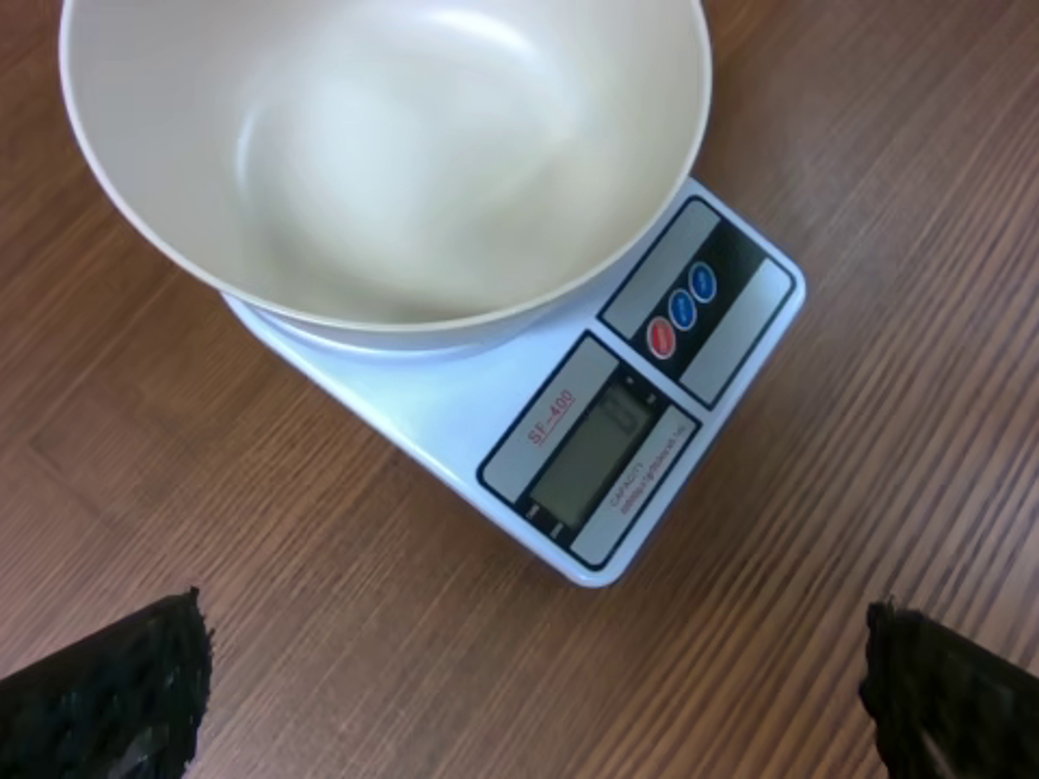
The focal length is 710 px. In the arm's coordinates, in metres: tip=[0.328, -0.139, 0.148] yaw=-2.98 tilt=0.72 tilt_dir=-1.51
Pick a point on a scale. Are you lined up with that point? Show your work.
Scale: at (561, 420)
Where the gripper would land if lowered vertically: (509, 599)
Error right in the image ≈ 0.016 m
Error up in the image ≈ 0.061 m
Image right, in the arm's axes = (cos(yaw), sin(yaw)) = (cos(-2.98), sin(-2.98)) = (-0.987, -0.161)
Image up, in the arm's axes = (-sin(yaw), cos(yaw)) = (0.161, -0.987)
Move = error right × image right + error up × image up = 0.016 × (-0.987, -0.161) + 0.061 × (0.161, -0.987) = (-0.006, -0.063) m
Target = tip + move = (0.328, -0.139) + (-0.006, -0.063) = (0.322, -0.202) m
Length of the move = √((-0.006)² + (-0.063)²) = 0.063 m
Lined up (within 0.02 m)? 0.063 ≥ 0.02, so no
